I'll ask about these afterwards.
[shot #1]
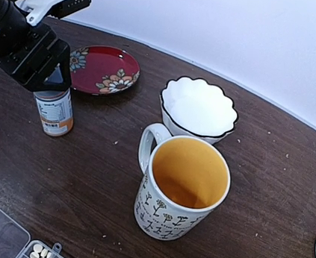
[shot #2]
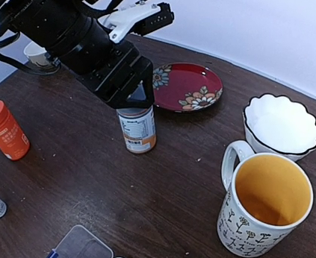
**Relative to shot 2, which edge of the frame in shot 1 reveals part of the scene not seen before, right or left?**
right

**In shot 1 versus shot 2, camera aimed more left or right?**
right

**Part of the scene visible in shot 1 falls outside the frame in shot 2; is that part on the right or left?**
right

